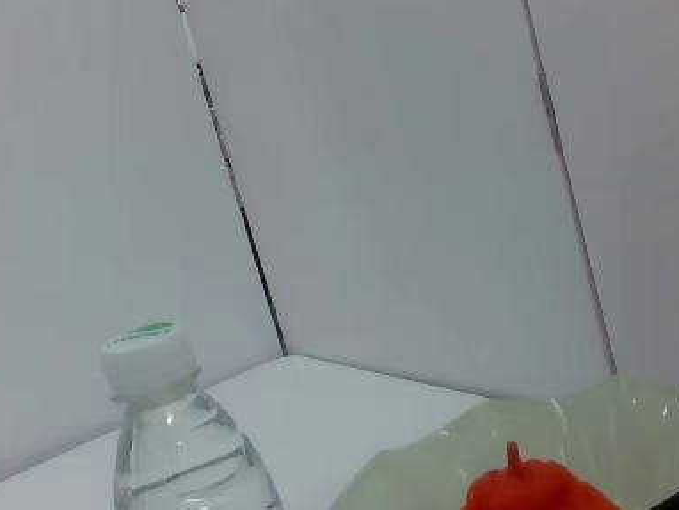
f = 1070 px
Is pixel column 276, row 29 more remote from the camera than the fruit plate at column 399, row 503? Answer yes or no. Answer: Yes
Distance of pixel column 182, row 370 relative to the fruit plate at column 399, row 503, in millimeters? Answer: About 172 mm
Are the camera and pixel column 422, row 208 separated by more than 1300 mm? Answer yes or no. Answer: No
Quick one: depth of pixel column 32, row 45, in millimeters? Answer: About 847 mm
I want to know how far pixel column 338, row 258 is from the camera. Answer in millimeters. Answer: About 839 mm
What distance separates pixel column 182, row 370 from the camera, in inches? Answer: About 14.9 in
